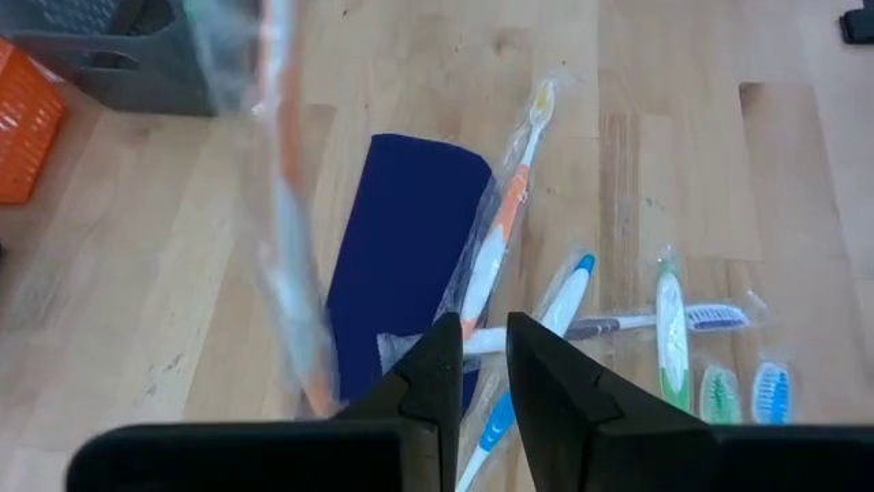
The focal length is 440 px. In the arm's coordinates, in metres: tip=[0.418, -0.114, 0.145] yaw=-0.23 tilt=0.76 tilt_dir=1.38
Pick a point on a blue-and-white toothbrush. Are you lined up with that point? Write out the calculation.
Blue-and-white toothbrush: at (501, 414)
Spot straight below the gripper: (470, 392)
Error right in the picture: about 0.016 m
Error up in the picture: about -0.012 m
Picture right, in the arm's axes = (cos(yaw), sin(yaw)) = (cos(-0.23), sin(-0.23)) = (0.974, -0.228)
Picture up, in the arm's axes = (-sin(yaw), cos(yaw)) = (0.228, 0.974)
Move = error right * picture right + error up * picture up = 0.016 * (0.974, -0.228) + (-0.012) * (0.228, 0.974) = (0.013, -0.015) m
Goal = tip + move = (0.418, -0.114) + (0.013, -0.015) = (0.431, -0.129) m
Distance to move = sqrt(0.013^2 + (-0.015)^2) = 0.01985 m
Lined up (within 0.02 m)? 0.01985 < 0.02, so yes
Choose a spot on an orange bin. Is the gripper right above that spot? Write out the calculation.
Orange bin: at (32, 104)
Spot straight below the gripper: (470, 392)
Error right in the picture: about -0.303 m
Error up in the picture: about 0.193 m
Picture right, in the arm's axes = (cos(yaw), sin(yaw)) = (cos(-0.23), sin(-0.23)) = (0.974, -0.228)
Picture up, in the arm's axes = (-sin(yaw), cos(yaw)) = (0.228, 0.974)
Move = error right * picture right + error up * picture up = -0.303 * (0.974, -0.228) + 0.193 * (0.228, 0.974) = (-0.251, 0.257) m
Goal = tip + move = (0.418, -0.114) + (-0.251, 0.257) = (0.167, 0.143) m
Distance to move = sqrt((-0.251)^2 + 0.257^2) = 0.359 m
Lined up (within 0.02 m)? 0.359 >= 0.02, so no
